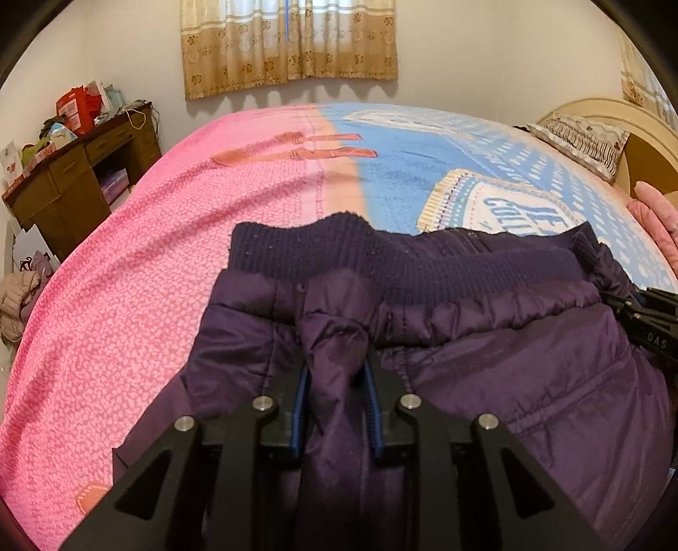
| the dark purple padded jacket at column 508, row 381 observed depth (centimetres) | 10.2 |
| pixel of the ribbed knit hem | column 339, row 250 |
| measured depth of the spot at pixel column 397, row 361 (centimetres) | 11.8 |
